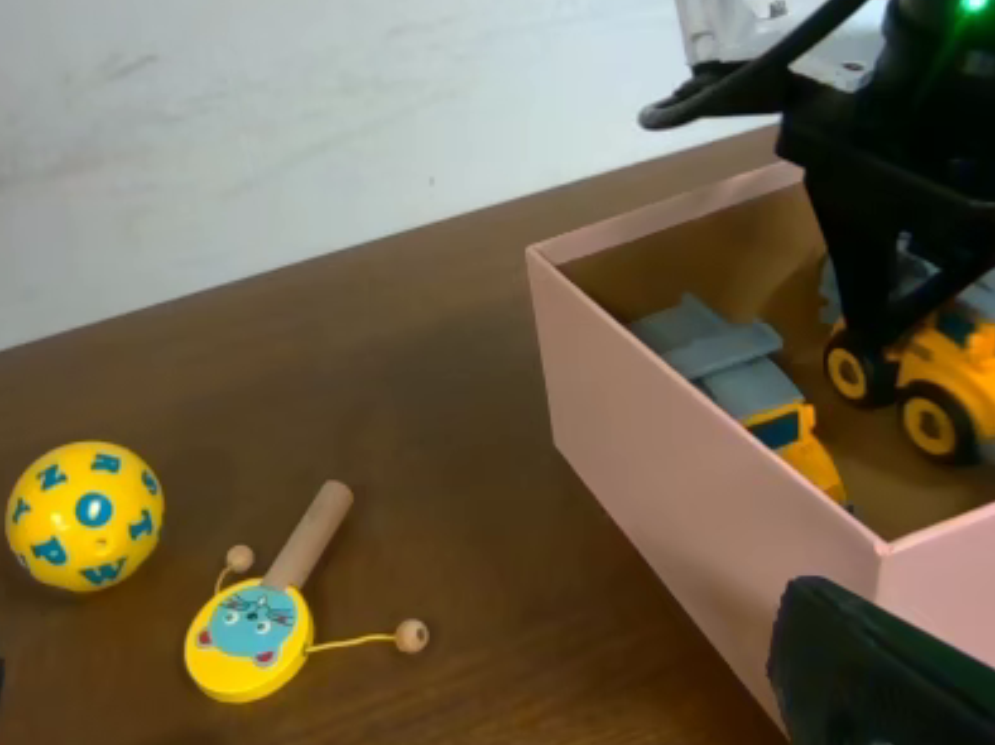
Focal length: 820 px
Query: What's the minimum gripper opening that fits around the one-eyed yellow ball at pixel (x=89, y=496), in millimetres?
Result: 61 mm
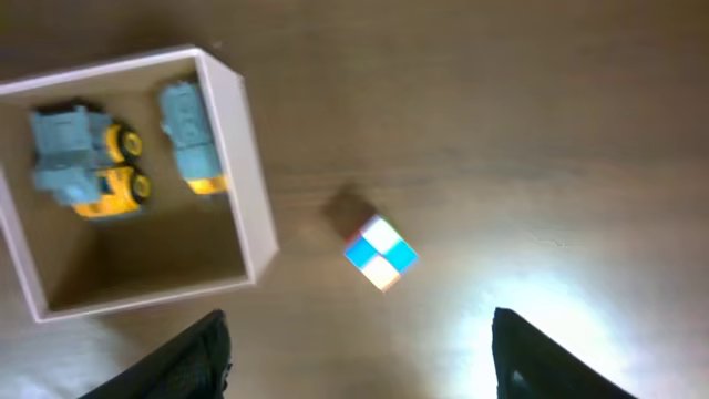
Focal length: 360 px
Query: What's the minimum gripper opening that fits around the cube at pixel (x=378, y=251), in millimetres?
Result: 59 mm
